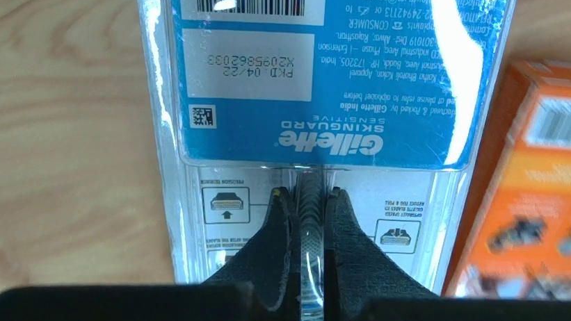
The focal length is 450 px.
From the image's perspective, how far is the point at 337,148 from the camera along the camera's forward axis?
13.4 cm

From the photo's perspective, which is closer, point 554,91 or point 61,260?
point 554,91

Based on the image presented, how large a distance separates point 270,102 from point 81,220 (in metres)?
0.123

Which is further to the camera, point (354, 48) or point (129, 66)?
point (129, 66)

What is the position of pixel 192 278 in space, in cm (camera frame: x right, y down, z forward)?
(-3.4, 4.3, 17.1)

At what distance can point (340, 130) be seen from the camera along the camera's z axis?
13.1cm

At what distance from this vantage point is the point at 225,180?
0.473 feet

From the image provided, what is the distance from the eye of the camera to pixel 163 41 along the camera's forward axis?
12.3 cm

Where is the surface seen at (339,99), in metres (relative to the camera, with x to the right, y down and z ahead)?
(0.015, -0.017, 0.126)

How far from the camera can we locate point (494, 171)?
164 millimetres

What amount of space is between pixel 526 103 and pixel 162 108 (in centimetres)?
12.0

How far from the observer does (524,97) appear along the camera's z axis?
15.0 centimetres

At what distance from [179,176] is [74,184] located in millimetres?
74

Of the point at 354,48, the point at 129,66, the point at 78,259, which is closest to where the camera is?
the point at 354,48

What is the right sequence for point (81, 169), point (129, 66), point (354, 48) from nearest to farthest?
point (354, 48), point (129, 66), point (81, 169)

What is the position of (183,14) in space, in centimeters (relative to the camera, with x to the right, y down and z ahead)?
(-2.6, -3.8, 11.6)

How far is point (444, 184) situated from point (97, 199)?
0.469 ft

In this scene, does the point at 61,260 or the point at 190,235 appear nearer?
the point at 190,235

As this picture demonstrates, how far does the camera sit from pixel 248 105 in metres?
0.128

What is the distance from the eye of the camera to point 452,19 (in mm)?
113

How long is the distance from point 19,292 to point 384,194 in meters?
0.122

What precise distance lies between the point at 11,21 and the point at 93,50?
28 mm

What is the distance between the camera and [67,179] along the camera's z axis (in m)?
0.194
